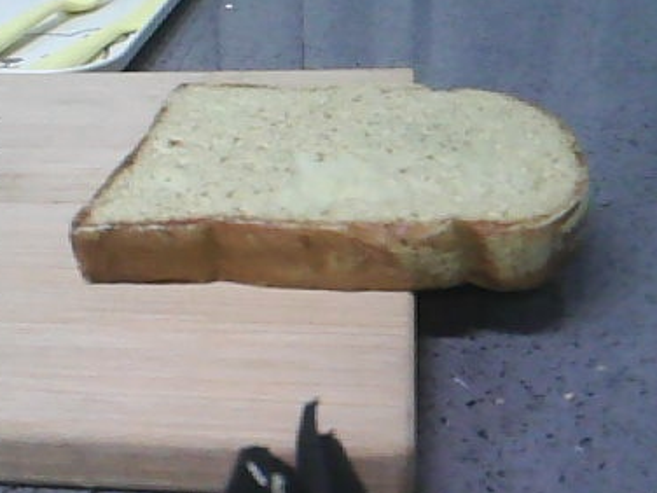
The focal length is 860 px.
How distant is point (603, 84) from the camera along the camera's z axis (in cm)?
40.8

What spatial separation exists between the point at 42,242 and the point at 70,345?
0.06 metres

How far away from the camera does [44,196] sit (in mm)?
289

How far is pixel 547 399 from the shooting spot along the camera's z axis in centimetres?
22.0

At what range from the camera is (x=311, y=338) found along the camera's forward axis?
0.714 ft

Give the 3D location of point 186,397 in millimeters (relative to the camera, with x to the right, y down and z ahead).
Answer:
(-33, 35, 198)

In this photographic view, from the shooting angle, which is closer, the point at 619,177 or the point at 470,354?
the point at 470,354

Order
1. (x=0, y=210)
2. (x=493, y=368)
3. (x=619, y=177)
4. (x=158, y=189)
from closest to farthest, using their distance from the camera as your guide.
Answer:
(x=493, y=368) → (x=158, y=189) → (x=0, y=210) → (x=619, y=177)

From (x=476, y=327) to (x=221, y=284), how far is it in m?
0.07

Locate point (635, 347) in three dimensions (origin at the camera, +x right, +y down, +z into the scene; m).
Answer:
(0.082, 0.027, 0.238)

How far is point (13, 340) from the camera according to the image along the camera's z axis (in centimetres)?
21.8

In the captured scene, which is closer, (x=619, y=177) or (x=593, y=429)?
(x=593, y=429)

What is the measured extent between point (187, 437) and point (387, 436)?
44mm

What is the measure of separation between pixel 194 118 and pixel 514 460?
166 millimetres

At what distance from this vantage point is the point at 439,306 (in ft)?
0.85

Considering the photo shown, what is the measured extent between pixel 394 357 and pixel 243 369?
3.7 cm

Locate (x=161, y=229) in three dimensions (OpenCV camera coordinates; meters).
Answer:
(-0.045, -0.005, 0.232)

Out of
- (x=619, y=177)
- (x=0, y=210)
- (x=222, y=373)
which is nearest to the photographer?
(x=222, y=373)

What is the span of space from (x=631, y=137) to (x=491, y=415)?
184 millimetres

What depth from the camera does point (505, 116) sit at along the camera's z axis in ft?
0.96

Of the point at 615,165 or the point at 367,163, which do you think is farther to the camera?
the point at 615,165

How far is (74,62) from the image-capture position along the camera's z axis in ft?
1.43

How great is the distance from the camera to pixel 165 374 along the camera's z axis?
205 millimetres
